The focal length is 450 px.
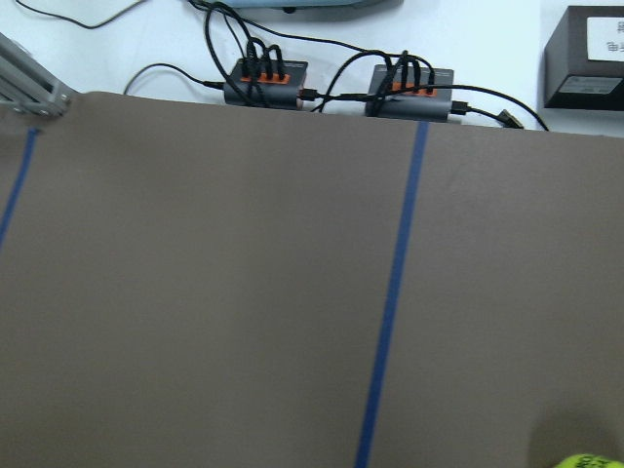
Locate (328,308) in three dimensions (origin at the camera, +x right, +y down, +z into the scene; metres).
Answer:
(0.014, 0.067, 0.393)

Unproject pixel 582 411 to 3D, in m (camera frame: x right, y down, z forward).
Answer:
(0.209, 0.139, 0.346)

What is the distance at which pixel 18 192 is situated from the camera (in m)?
0.47

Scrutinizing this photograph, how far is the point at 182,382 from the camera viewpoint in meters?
0.40

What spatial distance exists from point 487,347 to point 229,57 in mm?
469

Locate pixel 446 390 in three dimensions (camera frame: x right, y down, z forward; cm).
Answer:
(10.8, 12.8, 36.4)

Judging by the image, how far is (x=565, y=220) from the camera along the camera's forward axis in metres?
0.38

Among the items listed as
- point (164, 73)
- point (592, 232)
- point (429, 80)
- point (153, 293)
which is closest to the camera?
point (592, 232)

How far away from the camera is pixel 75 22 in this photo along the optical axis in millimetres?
647

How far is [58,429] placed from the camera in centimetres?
40.4

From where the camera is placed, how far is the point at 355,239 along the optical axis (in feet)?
1.32

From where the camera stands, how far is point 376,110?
1.659 feet

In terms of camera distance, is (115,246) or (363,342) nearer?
(363,342)

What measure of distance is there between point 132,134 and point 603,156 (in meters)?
0.44

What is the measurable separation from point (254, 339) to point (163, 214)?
0.496 feet

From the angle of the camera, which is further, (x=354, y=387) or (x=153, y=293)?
(x=153, y=293)

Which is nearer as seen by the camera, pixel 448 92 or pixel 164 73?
pixel 448 92

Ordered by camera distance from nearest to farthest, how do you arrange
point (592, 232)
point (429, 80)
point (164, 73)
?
point (592, 232) < point (429, 80) < point (164, 73)

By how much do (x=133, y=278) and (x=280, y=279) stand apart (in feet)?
0.47

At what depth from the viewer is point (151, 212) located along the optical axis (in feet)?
1.44

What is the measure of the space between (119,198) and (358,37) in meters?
0.35

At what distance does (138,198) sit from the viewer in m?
0.44

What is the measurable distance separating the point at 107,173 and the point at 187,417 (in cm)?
25.1
